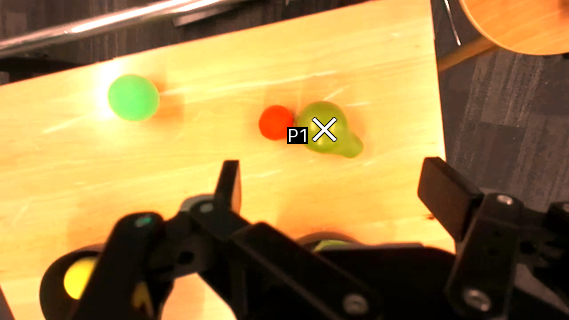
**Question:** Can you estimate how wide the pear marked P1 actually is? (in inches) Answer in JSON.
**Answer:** {"result_in": 2.4}

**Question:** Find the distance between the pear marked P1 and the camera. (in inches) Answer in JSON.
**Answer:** {"result_in": 15.2}

